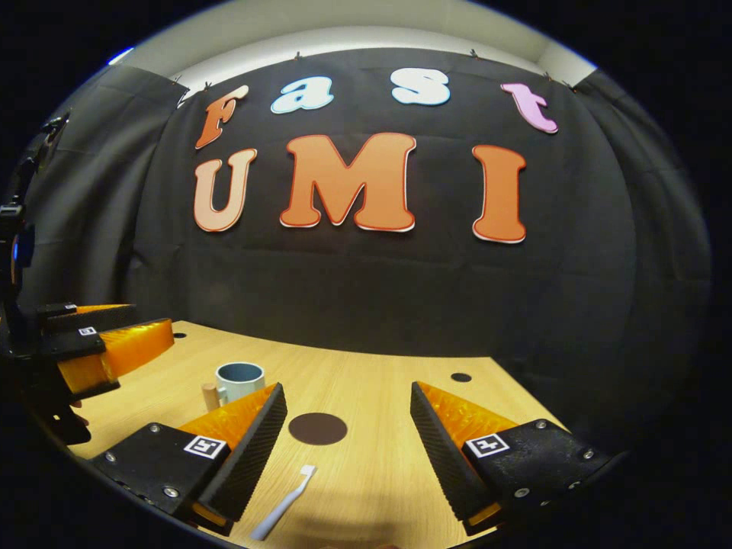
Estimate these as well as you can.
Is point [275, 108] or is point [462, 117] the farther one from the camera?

point [275, 108]

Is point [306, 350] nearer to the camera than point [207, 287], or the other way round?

point [306, 350]

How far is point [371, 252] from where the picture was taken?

60.3 centimeters

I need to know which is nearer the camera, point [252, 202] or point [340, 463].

point [340, 463]

